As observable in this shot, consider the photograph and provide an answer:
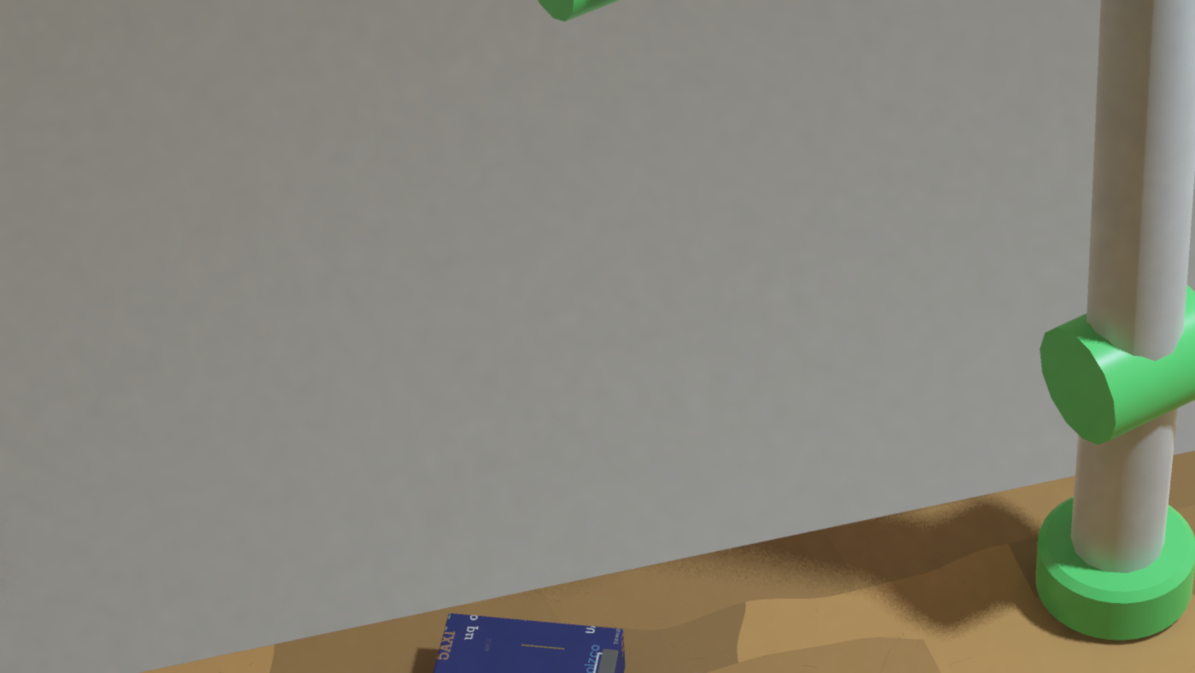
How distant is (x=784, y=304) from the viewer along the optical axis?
3092mm

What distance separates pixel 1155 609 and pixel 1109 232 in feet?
0.761

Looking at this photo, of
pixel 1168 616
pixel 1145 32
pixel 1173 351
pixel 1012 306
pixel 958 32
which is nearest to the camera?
pixel 1145 32

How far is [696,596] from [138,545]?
1267 millimetres

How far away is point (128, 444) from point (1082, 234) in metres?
0.896

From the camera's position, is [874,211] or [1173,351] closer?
[1173,351]

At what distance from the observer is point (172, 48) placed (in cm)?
340.9

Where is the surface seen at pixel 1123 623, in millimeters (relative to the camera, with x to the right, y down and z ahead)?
(259, 141, 1673)

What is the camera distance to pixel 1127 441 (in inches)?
63.41

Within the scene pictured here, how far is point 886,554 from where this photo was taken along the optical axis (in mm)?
1737

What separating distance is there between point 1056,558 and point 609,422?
4.356ft

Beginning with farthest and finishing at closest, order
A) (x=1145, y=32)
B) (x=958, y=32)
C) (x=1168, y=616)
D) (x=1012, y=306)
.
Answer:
(x=958, y=32) → (x=1012, y=306) → (x=1168, y=616) → (x=1145, y=32)

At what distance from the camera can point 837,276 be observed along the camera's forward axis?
10.224 feet

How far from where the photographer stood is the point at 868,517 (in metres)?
2.893

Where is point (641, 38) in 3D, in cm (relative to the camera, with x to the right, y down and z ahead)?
(4.4, -29.8, 338.7)

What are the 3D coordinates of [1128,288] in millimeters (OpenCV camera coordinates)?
(242, -22, 1547)

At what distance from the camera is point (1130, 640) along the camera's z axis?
1.687 meters

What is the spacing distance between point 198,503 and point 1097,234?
152.4cm

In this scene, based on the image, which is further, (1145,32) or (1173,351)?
(1173,351)

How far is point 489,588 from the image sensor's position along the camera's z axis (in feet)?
9.358

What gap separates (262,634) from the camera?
282.6 centimetres

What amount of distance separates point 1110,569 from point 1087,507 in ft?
0.126
